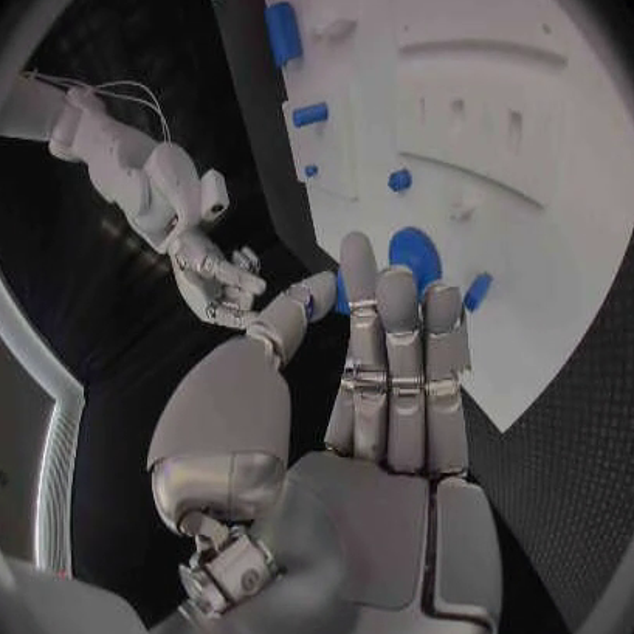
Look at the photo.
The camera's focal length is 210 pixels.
How long would a straight line from pixel 141,410 to pixel 371,214 be? Use cm.
122.9 centimeters
What's the depth to pixel 377,222? Use cm.
22.6 centimeters
Determine whether pixel 371,214 is positioned at a distance of less than 40 centimeters from the camera.
Yep
